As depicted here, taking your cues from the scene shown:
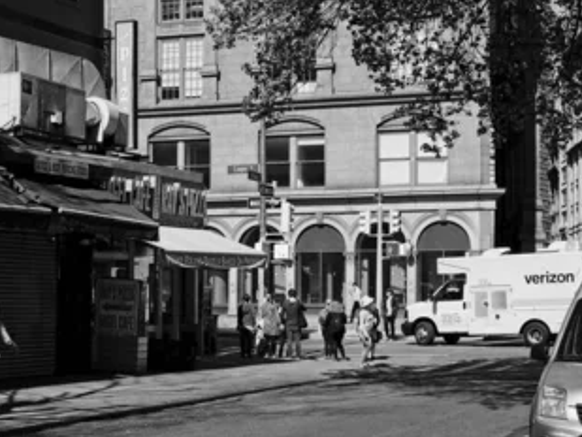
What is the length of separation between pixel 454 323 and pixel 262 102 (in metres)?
20.7

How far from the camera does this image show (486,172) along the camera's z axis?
5058 centimetres

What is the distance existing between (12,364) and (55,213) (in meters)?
3.68

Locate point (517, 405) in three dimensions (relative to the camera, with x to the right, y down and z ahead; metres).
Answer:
(3.44, 2.85, 17.01)

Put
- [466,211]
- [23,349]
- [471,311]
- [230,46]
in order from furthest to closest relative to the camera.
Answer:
[466,211] → [471,311] → [23,349] → [230,46]

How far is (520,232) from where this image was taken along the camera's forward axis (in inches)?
2942

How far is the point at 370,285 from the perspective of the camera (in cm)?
5278

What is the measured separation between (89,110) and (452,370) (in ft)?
33.0

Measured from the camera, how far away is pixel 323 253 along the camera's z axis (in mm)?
52656

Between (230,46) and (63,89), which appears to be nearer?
(230,46)

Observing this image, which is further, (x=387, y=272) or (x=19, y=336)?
(x=387, y=272)

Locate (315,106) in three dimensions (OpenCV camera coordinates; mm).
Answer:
(1140, -5219, 52616)

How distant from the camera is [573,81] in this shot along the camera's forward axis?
19.2 metres

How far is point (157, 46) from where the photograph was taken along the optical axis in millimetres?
55402

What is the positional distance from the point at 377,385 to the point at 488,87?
6168 mm

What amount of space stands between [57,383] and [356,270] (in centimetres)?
3239

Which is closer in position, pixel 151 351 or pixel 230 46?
pixel 230 46

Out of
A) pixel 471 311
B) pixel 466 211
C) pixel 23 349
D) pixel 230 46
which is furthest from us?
pixel 466 211

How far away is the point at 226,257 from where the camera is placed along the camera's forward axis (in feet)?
83.3

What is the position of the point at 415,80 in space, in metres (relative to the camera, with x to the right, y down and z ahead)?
(2.22, -2.47, 20.21)

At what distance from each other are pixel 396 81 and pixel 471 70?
1314 millimetres

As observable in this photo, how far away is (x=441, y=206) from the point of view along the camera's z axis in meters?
50.8

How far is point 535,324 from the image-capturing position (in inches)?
1413
